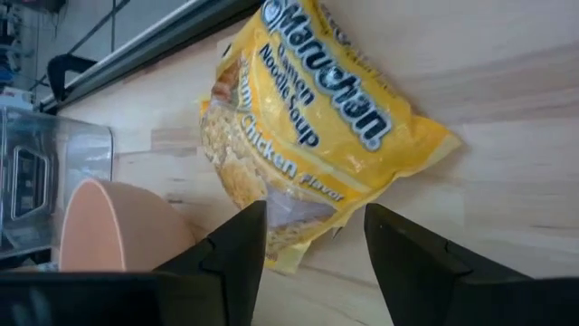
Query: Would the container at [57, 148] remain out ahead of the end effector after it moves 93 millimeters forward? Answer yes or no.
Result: yes
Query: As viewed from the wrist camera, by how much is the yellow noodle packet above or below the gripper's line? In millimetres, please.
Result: up by 22
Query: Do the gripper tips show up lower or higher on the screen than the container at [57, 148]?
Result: lower
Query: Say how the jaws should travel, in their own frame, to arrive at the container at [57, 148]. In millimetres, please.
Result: left by 283, down by 47 and forward by 228
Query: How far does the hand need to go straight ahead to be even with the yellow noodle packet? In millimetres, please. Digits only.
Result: 29
